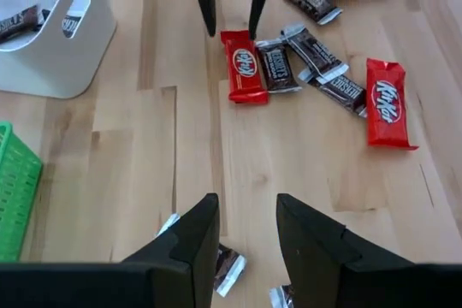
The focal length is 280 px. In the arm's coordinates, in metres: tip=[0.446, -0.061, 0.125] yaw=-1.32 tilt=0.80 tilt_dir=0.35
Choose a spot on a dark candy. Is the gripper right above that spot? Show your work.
Dark candy: pixel (228, 263)
Spot straight below the gripper: (252, 246)
Offset right in the image ≈ -0.019 m
Offset up in the image ≈ -0.013 m
Image right, in the arm's axes = (cos(yaw), sin(yaw)) = (cos(-1.32), sin(-1.32)) = (0.248, -0.969)
Image up, in the arm's axes = (-sin(yaw), cos(yaw)) = (0.969, 0.248)
Move = offset right × image right + offset up × image up = -0.019 × (0.248, -0.969) + (-0.013) × (0.969, 0.248) = (-0.017, 0.015) m
Goal = tip + move = (0.446, -0.061) + (-0.017, 0.015) = (0.429, -0.046) m
Length of the move = √((-0.017)² + 0.015²) = 0.023 m
Lined up (within 0.02 m)? 0.023 ≥ 0.02, so no
